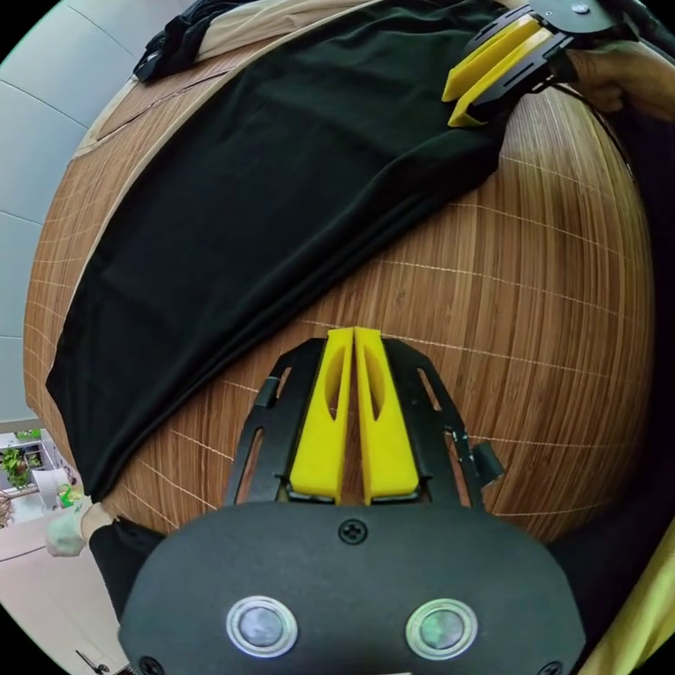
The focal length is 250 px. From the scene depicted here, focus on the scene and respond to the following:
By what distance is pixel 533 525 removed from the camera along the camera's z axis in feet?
0.56

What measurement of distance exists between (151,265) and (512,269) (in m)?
0.42

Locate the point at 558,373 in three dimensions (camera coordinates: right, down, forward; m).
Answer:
(0.206, 0.035, 0.174)

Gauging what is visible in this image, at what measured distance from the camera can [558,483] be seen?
16.9 cm

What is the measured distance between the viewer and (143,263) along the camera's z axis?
279 millimetres

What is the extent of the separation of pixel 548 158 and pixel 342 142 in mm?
235

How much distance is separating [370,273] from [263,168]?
17.7cm

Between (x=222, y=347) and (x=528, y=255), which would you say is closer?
(x=528, y=255)

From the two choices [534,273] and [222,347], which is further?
[222,347]

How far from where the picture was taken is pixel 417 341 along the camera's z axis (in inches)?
8.13

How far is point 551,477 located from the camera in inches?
6.76

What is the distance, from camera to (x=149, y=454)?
0.917ft

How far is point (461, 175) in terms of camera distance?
184 millimetres

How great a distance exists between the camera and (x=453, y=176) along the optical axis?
18.4 cm

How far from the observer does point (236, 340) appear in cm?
23.4

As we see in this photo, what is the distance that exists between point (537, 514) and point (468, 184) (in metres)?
0.35

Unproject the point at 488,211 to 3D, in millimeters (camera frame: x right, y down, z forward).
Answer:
(141, -120, 190)

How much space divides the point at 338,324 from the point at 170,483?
32.1 cm

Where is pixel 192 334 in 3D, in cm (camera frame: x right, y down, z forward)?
(-16.1, -0.3, 25.2)

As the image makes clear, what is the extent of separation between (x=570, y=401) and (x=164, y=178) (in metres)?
0.58
